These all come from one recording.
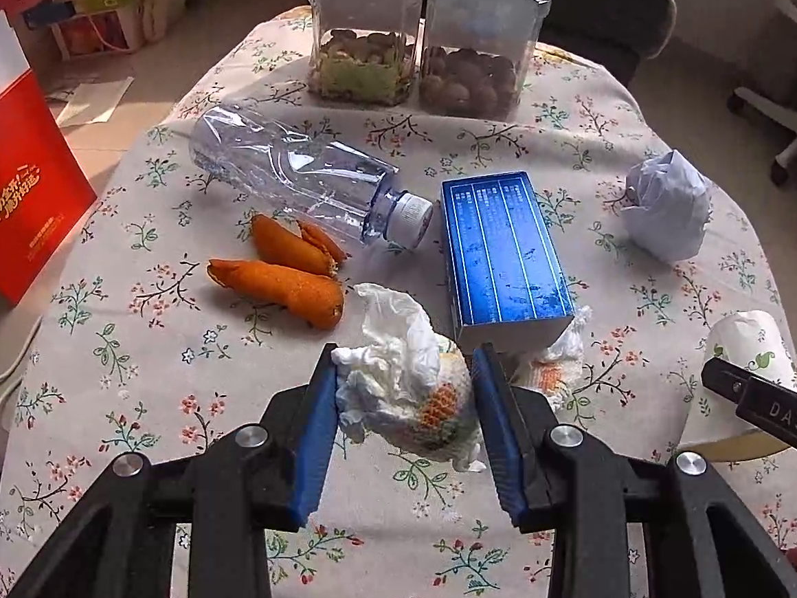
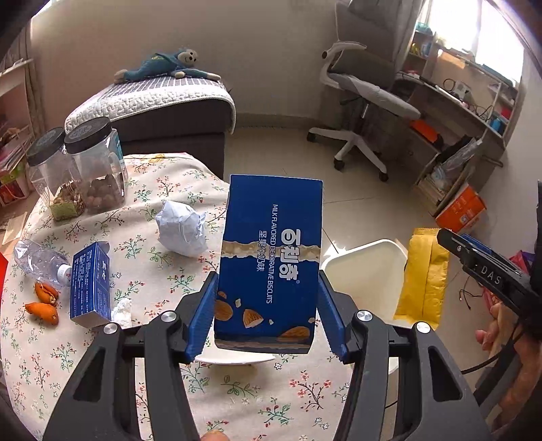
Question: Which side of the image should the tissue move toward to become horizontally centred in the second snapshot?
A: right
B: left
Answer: A: right

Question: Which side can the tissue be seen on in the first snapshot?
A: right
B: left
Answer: A: right

